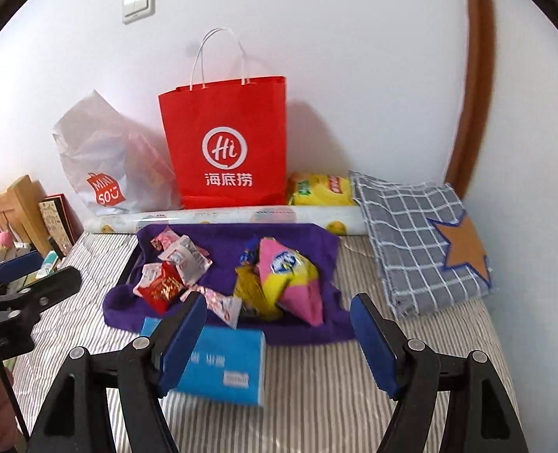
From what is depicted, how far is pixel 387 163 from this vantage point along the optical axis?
545mm

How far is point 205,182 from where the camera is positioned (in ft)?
1.494

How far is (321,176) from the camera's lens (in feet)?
1.734

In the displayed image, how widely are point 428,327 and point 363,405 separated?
16.0 centimetres

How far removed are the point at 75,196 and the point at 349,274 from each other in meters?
0.876

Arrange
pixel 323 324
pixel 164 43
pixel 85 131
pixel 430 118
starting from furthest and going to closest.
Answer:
1. pixel 430 118
2. pixel 164 43
3. pixel 85 131
4. pixel 323 324

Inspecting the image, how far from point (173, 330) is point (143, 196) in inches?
17.78

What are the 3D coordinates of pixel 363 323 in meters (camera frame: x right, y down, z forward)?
(0.037, 0.043, 0.094)

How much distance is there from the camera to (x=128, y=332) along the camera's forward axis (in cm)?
28.4

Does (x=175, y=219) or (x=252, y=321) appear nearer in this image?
(x=252, y=321)

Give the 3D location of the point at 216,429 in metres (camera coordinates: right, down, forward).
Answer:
(-0.072, 0.233, 0.193)

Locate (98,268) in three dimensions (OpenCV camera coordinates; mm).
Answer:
(-369, 82, 380)

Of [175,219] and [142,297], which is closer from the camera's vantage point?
[142,297]

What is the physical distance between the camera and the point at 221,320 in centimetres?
28.9

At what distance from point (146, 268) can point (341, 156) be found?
480mm

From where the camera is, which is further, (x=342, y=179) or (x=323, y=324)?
(x=342, y=179)

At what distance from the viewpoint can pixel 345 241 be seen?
44.5cm

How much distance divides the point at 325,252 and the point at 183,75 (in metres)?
0.474

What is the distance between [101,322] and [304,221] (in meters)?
0.403

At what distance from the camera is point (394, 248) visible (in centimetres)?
35.4

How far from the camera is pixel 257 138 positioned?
0.389 m

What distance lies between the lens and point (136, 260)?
0.371m

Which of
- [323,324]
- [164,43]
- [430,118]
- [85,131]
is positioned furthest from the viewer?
[430,118]
